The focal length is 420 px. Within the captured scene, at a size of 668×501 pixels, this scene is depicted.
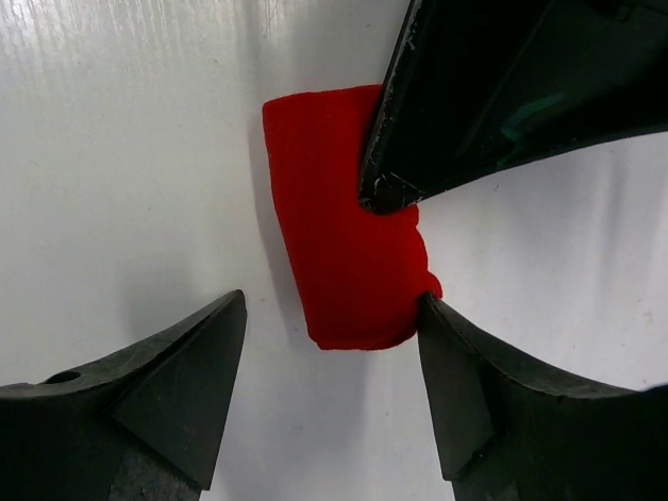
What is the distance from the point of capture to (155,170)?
13.5 cm

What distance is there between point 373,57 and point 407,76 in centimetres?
5.2

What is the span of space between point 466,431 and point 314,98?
3.88 inches

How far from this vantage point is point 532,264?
0.200 metres

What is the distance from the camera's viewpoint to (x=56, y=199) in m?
0.128

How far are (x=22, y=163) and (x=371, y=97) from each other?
105mm

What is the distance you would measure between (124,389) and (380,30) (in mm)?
136

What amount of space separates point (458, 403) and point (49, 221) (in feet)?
0.420

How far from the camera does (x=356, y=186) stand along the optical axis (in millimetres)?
132

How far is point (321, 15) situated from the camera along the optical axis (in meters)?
0.138

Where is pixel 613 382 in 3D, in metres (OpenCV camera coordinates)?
(0.170, 0.080, 0.249)

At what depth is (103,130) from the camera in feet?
0.416

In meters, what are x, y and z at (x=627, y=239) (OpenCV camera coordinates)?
(0.157, -0.006, 0.219)

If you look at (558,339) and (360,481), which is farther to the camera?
(558,339)

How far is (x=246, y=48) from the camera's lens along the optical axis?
134mm

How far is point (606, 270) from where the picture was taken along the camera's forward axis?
0.220 metres

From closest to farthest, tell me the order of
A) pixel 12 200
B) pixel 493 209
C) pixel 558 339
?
pixel 12 200, pixel 493 209, pixel 558 339

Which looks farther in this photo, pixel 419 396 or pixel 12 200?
pixel 419 396

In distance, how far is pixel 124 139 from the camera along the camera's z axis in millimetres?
129

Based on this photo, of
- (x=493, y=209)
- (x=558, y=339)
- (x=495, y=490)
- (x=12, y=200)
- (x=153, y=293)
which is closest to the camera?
(x=495, y=490)

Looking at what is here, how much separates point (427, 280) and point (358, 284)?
1.02 inches

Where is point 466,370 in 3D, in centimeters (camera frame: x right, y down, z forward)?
(2.8, 2.5, 8.7)
